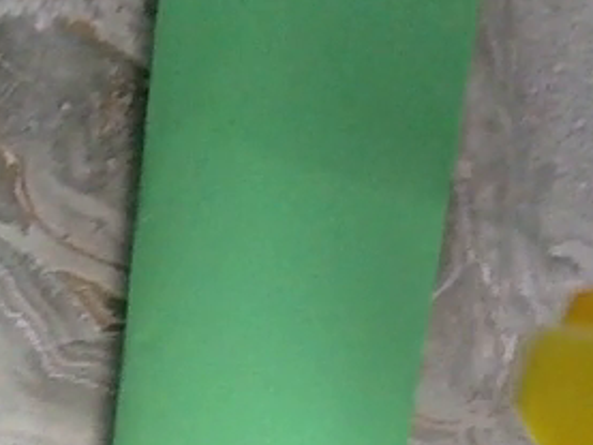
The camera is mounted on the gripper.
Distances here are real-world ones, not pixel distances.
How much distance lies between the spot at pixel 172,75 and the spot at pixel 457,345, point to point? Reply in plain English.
Best guess: 12.3 centimetres.

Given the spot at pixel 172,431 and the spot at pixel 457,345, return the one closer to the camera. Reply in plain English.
That would be the spot at pixel 172,431.

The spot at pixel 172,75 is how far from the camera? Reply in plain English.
15.3 centimetres from the camera.

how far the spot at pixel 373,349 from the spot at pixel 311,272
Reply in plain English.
Roughly 3.4 centimetres in a straight line.

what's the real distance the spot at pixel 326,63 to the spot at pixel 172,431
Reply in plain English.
Roughly 8.3 centimetres in a straight line.

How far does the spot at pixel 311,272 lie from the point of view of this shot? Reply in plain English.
I'd say 18.8 centimetres.

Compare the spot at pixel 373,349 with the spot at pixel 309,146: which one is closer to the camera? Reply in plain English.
The spot at pixel 309,146, by the look of it.

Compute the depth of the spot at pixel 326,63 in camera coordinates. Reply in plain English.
Maybe 18.0 centimetres.

